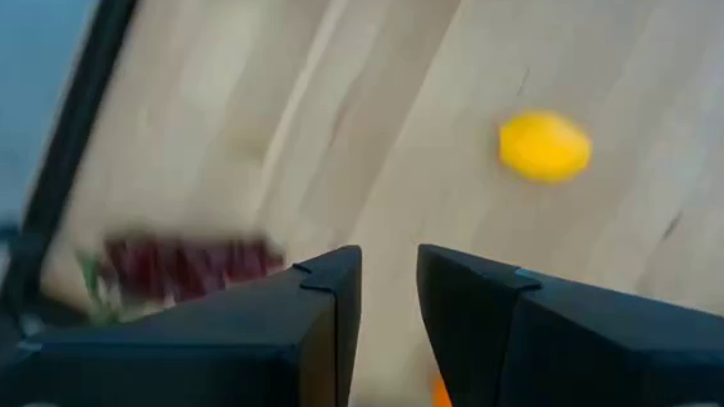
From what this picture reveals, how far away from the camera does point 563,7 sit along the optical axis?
1.112ft

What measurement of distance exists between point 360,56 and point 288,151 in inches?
3.93

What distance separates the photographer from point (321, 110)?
0.349 m

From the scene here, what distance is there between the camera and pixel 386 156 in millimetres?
353

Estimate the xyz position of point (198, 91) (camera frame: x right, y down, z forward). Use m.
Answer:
(-0.140, -0.096, 0.348)

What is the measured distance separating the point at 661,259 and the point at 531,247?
0.368 ft

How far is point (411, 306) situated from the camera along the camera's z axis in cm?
36.5

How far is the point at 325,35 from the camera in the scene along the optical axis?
343 mm

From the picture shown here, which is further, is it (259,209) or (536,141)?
(259,209)

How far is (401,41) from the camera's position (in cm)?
34.3

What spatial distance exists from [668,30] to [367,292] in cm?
33.1

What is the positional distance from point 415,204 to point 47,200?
31.5 centimetres

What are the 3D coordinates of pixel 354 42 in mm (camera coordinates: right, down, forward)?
(-6, -134, 344)

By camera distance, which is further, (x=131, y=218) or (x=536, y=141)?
(x=131, y=218)

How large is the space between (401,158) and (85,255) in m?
0.292

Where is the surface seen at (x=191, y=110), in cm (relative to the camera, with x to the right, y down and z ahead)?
(-14.7, -8.0, 35.0)

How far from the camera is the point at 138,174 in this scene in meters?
0.354

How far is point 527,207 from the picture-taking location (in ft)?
1.167

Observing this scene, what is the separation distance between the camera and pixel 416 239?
0.359 metres

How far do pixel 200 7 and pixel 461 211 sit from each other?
0.281 m
